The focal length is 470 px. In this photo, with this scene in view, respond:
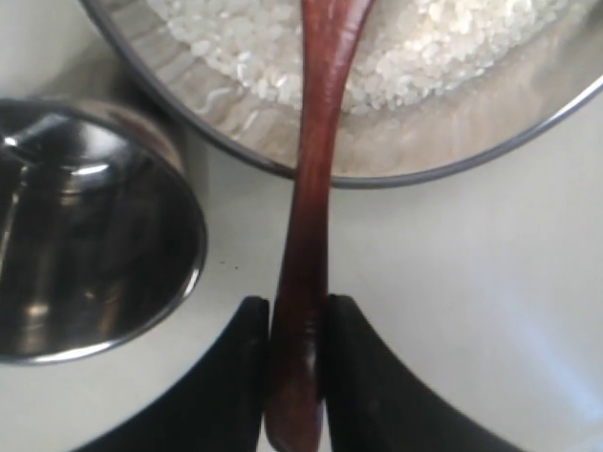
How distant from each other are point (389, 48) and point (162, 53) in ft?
0.177

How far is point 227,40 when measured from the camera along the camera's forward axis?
0.102 meters

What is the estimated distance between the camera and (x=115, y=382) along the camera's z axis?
241mm

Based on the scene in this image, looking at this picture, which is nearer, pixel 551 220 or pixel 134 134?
pixel 134 134

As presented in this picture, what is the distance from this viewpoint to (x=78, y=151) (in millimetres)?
147

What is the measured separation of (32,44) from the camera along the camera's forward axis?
0.433ft

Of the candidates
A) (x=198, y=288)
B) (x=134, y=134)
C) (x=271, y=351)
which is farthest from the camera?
(x=198, y=288)

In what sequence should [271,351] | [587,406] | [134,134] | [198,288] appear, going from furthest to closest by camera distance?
[587,406] → [198,288] → [271,351] → [134,134]

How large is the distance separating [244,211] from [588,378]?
363mm

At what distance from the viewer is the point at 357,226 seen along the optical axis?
21.4cm

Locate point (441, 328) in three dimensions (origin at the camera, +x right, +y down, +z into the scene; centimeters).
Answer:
(8.5, 6.2, 29.0)

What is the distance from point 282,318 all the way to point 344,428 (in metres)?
0.027

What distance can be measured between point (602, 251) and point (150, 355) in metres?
0.261

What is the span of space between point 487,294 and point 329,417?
0.200m

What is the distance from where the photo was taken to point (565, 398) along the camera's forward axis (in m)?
0.417

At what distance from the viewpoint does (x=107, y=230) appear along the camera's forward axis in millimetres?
135

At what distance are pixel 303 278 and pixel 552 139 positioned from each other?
0.164 m

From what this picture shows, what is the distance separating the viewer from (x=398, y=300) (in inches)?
10.24

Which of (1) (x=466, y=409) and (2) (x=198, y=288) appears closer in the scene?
(2) (x=198, y=288)

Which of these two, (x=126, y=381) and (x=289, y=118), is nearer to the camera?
(x=289, y=118)

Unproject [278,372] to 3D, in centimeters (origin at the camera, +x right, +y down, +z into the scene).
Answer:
(-0.5, 3.2, 10.5)

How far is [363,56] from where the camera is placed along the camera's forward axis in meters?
0.115

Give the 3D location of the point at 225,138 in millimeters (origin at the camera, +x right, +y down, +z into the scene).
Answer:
(-16, -18, 95)
